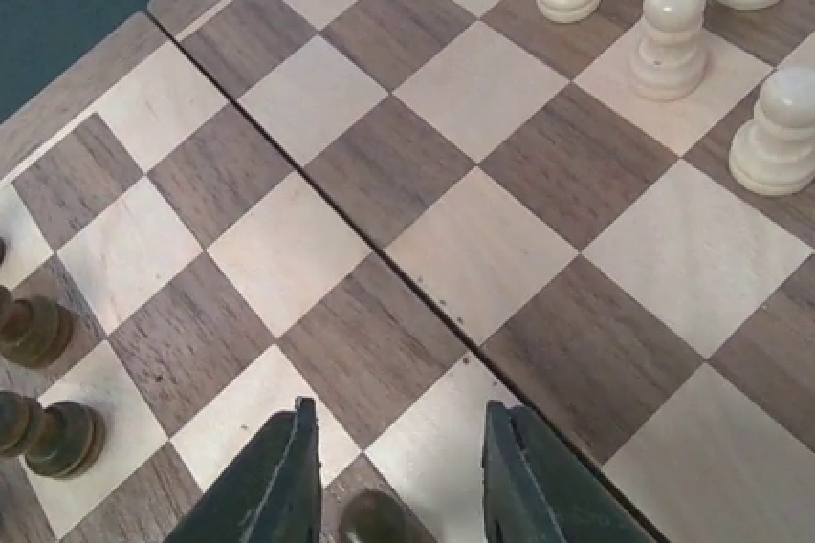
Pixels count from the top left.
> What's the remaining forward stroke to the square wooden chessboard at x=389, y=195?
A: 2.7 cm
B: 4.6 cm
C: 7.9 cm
C
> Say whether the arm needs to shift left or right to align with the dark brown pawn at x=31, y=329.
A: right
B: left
B
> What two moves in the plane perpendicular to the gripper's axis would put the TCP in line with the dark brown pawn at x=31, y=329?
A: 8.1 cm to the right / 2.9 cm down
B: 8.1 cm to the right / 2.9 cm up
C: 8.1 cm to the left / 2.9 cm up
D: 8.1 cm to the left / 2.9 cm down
D
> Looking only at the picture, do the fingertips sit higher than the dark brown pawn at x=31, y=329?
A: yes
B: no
B
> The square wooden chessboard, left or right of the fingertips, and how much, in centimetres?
0.2 cm to the left
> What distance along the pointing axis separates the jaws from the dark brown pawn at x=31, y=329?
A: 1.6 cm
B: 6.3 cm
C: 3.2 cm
B
